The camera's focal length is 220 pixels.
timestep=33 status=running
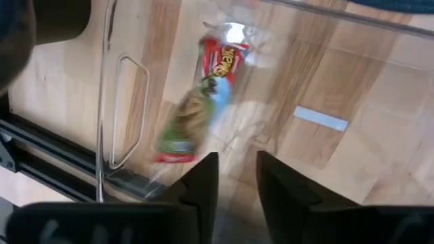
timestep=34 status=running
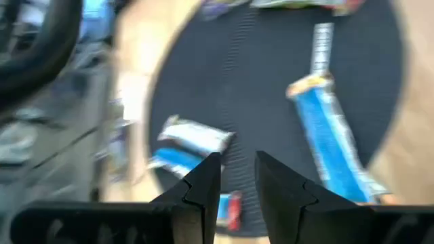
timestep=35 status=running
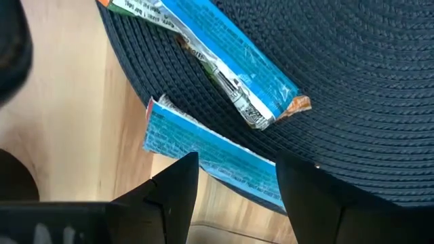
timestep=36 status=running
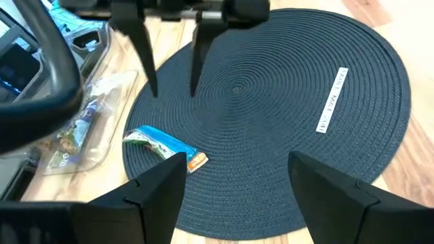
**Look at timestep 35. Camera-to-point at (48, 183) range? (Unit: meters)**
0.195 m

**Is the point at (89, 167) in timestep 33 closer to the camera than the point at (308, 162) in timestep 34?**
Nope

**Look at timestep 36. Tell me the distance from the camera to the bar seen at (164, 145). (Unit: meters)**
0.270 m

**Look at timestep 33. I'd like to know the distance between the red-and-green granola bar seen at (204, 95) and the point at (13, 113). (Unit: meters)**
0.292 m

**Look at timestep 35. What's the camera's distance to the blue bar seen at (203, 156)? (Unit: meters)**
0.141 m

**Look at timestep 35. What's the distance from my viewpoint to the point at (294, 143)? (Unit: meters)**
0.150 m

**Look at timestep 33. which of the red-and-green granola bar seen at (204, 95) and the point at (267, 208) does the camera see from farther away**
The red-and-green granola bar seen at (204, 95)

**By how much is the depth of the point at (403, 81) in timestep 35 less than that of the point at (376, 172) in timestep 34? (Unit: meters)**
0.049 m

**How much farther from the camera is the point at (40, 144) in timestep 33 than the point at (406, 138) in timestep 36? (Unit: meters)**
0.082 m

